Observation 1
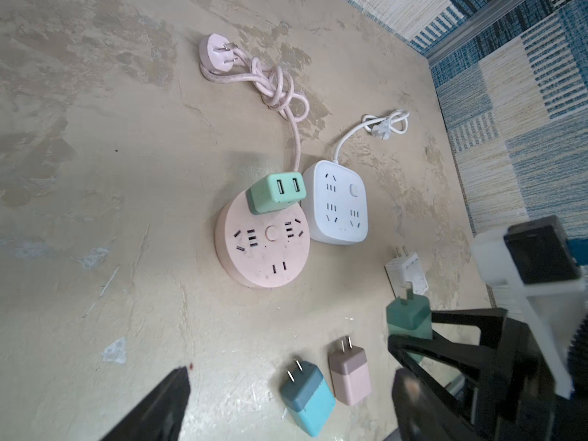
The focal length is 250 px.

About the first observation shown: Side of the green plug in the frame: right.
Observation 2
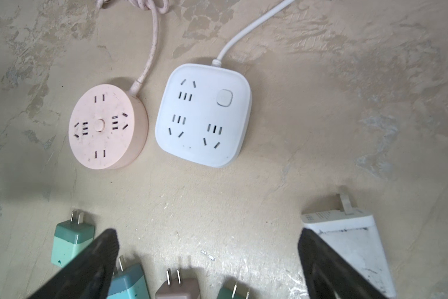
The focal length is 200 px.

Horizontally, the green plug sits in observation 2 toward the left.
